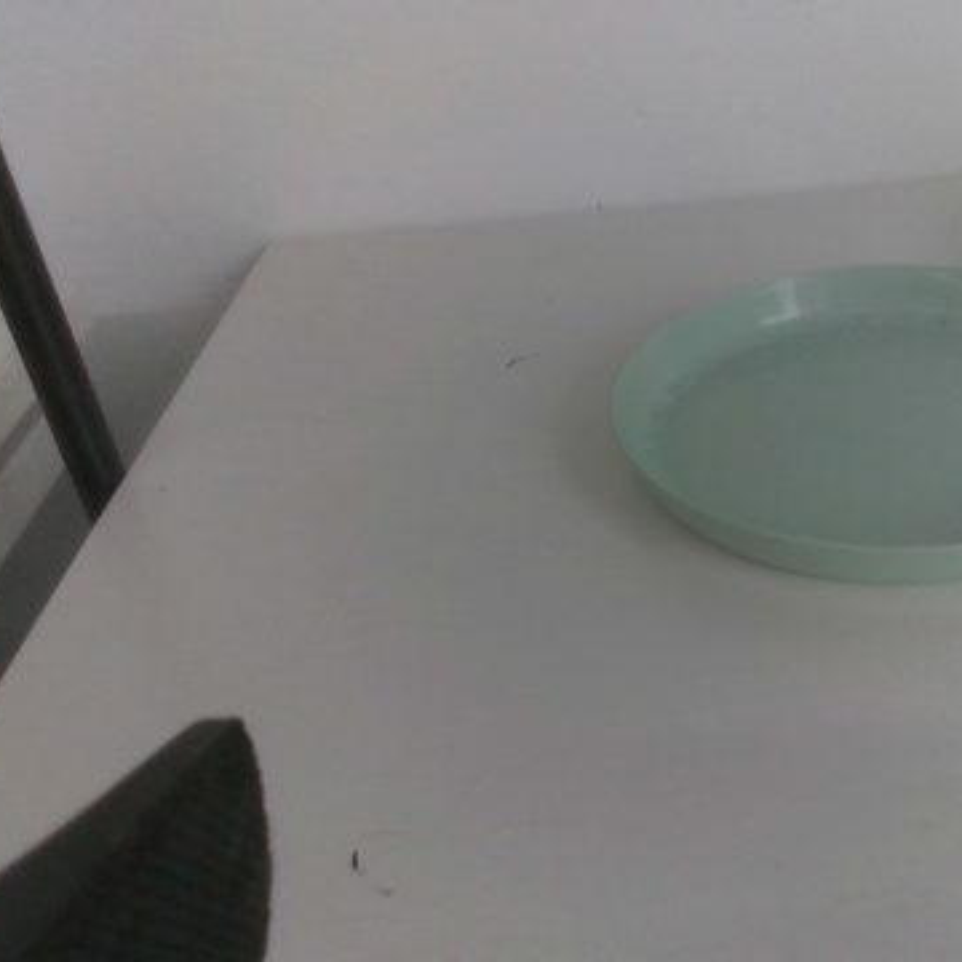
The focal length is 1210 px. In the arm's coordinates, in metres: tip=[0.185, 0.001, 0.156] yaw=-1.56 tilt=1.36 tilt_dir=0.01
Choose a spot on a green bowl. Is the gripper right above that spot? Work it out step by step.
Green bowl: at (899, 423)
Where the gripper would land: below the picture
Gap right in the picture ≈ 0.096 m
Gap up in the picture ≈ 0.286 m
Picture right, in the arm's axes = (cos(yaw), sin(yaw)) = (cos(-1.56), sin(-1.56)) = (0.011, -1.000)
Picture up, in the arm's axes = (-sin(yaw), cos(yaw)) = (1.000, 0.011)
Move = gap right × picture right + gap up × picture up = 0.096 × (0.011, -1.000) + 0.286 × (1.000, 0.011) = (0.287, -0.093) m
New position = tip + move = (0.185, 0.001) + (0.287, -0.093) = (0.472, -0.092) m
Distance to move = √(0.287² + (-0.093)²) = 0.302 m
Lined up (within 0.02 m)? 0.302 ≥ 0.02, so no
